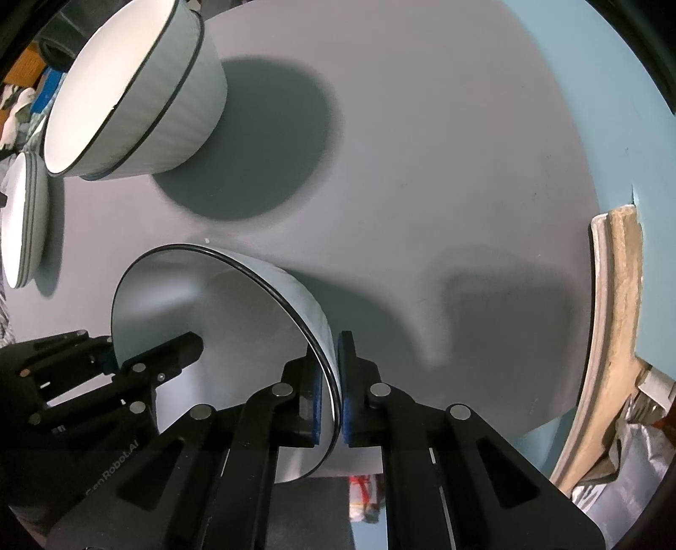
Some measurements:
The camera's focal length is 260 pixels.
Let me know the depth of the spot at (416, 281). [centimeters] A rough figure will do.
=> Looks like 12 cm.
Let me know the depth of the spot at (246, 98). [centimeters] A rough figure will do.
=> Looks like 12 cm.
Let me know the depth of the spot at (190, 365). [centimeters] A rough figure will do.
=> Looks like 14 cm.
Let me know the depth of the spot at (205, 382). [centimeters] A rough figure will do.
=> Looks like 14 cm.
